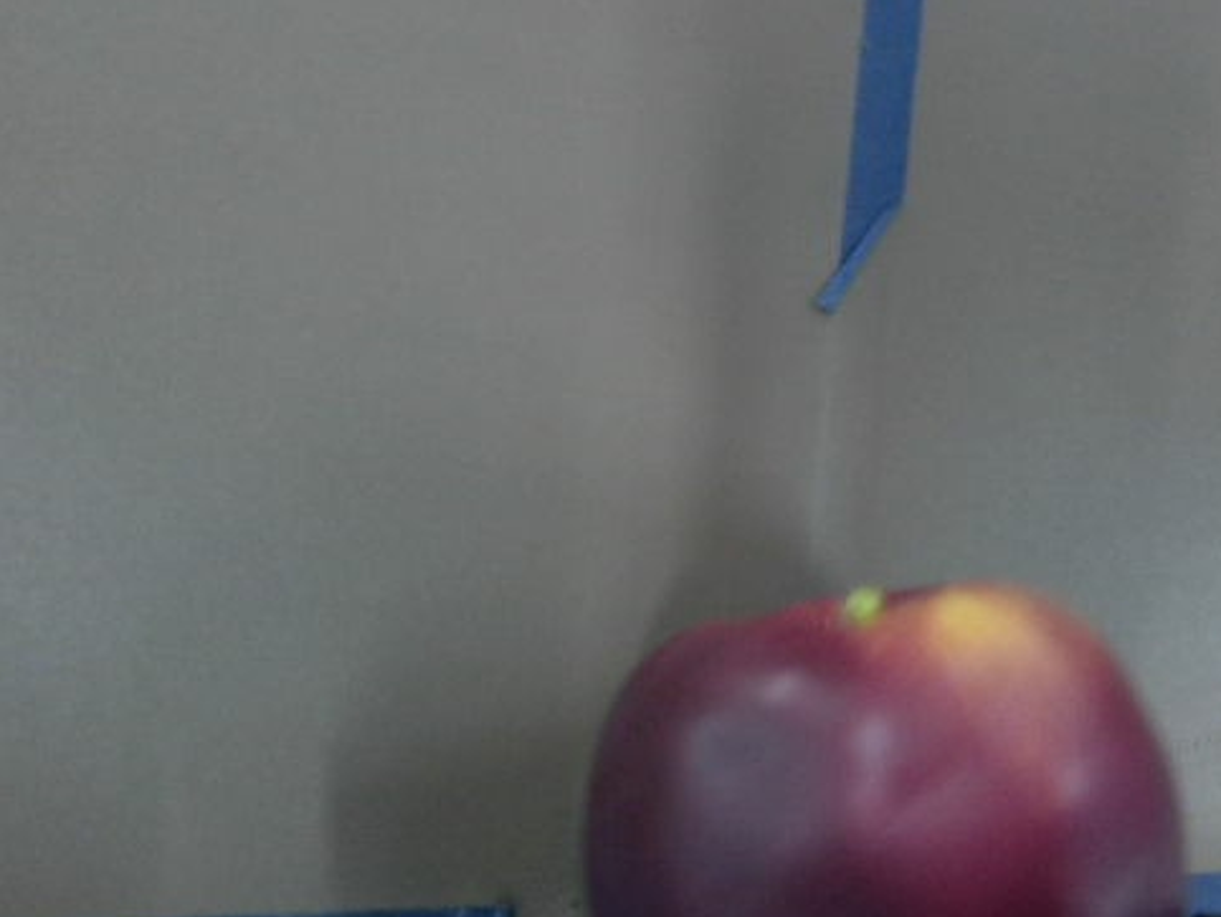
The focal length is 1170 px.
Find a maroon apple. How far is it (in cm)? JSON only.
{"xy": [890, 860], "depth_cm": 15.4}
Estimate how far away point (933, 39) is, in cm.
18.7
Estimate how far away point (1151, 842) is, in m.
0.167
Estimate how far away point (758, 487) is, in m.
0.185
